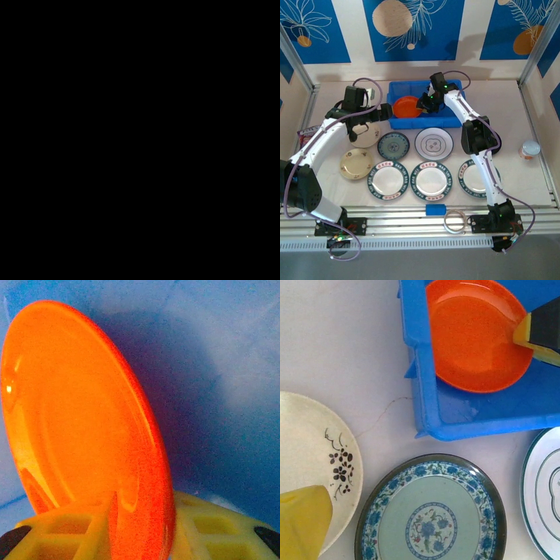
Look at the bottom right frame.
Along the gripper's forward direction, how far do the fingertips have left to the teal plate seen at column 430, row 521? Something like 0.116 m.
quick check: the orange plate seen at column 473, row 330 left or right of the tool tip The answer is right.
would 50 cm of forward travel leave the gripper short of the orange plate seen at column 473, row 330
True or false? False.
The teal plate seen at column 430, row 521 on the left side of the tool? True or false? True.
